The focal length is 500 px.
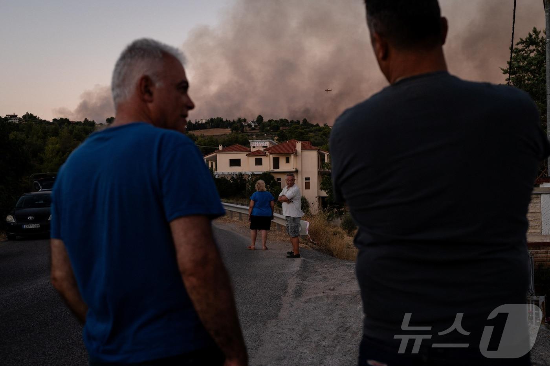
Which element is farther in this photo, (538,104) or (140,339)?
(538,104)

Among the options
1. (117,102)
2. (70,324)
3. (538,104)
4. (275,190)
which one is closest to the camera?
(117,102)

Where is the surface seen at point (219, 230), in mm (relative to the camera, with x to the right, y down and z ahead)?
(-2017, 1699, 18125)

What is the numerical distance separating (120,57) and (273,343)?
385cm

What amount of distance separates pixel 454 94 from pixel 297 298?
6.07 meters

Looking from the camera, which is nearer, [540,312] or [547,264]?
[540,312]

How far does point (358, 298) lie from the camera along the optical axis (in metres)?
6.82

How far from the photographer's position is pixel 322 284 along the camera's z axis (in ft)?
27.1

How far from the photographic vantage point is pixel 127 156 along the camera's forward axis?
1718 mm

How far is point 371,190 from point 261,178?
65.7 metres

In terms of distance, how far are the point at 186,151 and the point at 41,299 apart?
22.8ft

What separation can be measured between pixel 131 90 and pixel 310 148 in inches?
3053

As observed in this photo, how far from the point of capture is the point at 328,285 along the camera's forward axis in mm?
8203

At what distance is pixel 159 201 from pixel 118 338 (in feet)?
1.63

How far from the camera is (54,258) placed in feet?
6.86

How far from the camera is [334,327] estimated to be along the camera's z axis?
556 cm

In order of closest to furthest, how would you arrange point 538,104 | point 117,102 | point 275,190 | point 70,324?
1. point 117,102
2. point 70,324
3. point 538,104
4. point 275,190

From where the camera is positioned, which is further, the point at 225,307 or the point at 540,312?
the point at 540,312

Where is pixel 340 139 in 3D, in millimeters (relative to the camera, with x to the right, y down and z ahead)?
(215, -144, 1656)

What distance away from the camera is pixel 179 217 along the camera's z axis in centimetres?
167

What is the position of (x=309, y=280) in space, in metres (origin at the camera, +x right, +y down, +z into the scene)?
(0.60, 1.69, 8.70)

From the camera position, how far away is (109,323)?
1.75 metres

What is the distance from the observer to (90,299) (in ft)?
6.07
